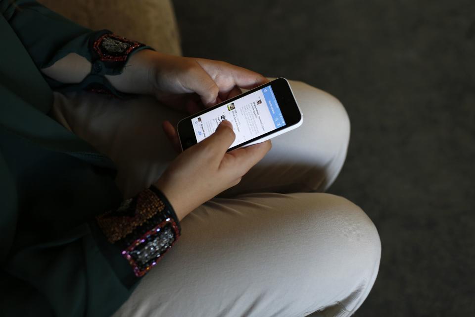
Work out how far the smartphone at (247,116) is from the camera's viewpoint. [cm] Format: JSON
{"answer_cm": 44.3}
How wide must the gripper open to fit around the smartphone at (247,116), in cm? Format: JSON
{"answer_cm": 5.0}
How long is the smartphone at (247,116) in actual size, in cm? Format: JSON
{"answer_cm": 11.8}
